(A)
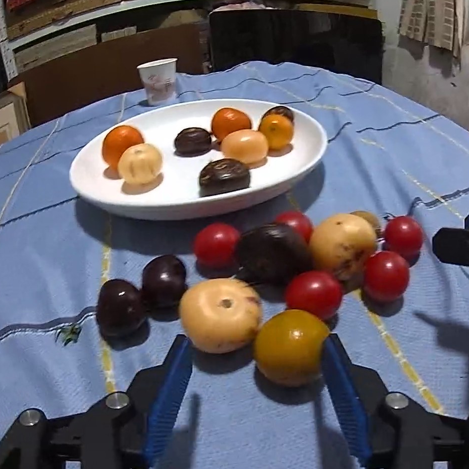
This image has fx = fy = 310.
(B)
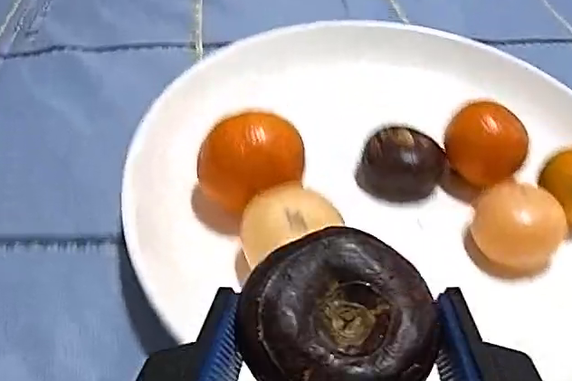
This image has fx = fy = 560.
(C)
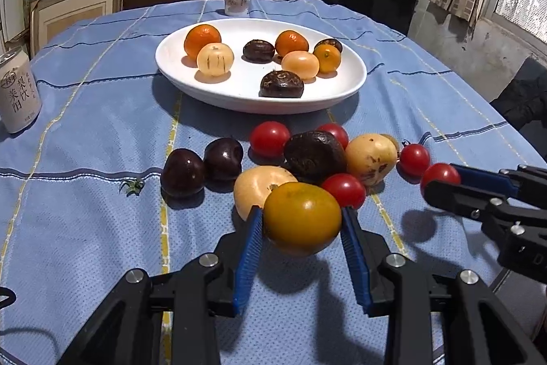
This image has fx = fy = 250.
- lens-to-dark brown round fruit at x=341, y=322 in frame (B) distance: 10.8 cm.
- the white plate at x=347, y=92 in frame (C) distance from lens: 22.9 cm.
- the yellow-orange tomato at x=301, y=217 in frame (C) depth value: 10.6 cm.
